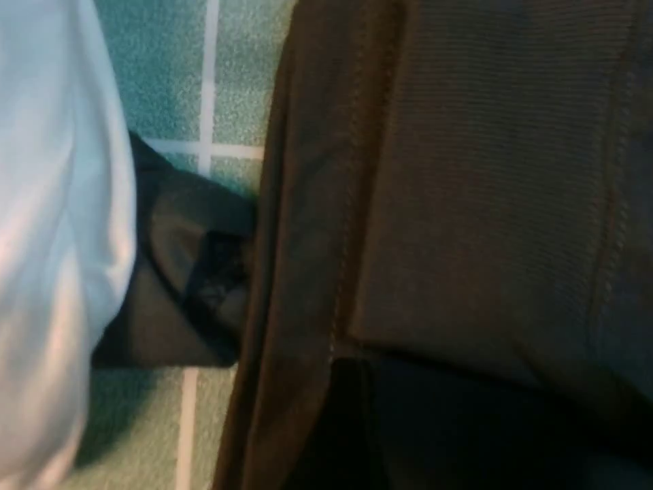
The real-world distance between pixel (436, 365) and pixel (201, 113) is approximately 72 mm.
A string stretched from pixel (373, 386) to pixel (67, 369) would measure 59 mm.
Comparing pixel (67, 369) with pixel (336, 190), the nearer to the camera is pixel (67, 369).
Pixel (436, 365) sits 128 mm from the camera.
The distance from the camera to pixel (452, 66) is 133 mm.
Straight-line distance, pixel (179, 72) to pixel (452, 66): 58 mm.
